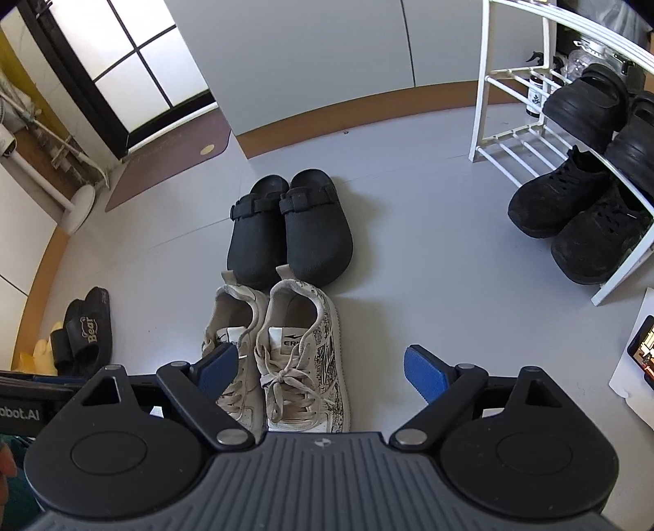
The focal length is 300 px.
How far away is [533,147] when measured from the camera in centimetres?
55.7

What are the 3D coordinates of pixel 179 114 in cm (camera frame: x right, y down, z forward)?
(-63.4, -71.3, 108.2)

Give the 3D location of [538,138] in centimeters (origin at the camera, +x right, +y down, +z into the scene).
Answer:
(52.3, -33.6, 54.3)

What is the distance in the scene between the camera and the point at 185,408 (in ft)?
0.215

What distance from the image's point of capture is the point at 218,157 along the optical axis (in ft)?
2.849

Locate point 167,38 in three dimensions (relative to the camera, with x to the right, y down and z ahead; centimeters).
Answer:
(-60.7, -92.6, 78.3)

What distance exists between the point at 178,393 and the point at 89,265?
3.478ft

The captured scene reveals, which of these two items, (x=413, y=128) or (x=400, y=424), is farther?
(x=413, y=128)

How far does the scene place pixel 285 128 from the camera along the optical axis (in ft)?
2.418

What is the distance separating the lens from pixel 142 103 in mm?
995

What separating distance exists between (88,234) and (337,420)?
1.162 meters

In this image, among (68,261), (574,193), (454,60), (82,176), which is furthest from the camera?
(82,176)

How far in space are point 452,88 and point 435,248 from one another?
1.676 ft

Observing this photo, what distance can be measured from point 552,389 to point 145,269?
2.685ft

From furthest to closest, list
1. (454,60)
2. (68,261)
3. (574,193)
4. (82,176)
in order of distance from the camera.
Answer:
(82,176) > (68,261) > (454,60) > (574,193)

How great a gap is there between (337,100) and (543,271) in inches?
24.10

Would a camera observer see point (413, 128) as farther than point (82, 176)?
No

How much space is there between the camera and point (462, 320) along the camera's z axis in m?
0.430

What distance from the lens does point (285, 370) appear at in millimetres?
351

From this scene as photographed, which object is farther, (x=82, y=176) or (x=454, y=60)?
(x=82, y=176)

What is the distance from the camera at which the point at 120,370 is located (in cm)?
7.9

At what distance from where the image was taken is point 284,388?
1.168 feet

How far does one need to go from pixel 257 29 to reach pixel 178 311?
64.2cm
